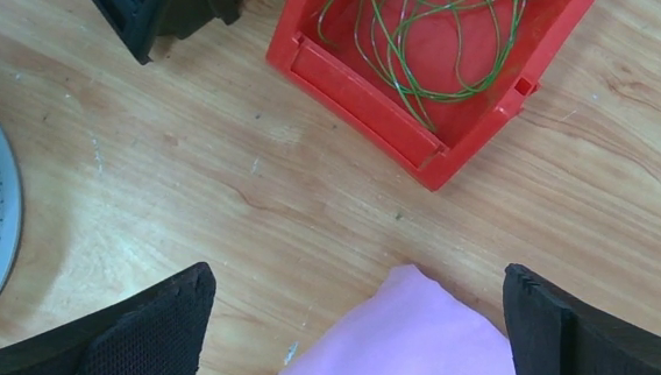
* **more distant: pixel (414, 337) or pixel (83, 59):** Pixel (83, 59).
* **pixel (504, 252) → pixel (83, 59) length:** 27.7 cm.
* **Euclidean pixel (520, 253)–pixel (220, 281):** 18.4 cm.
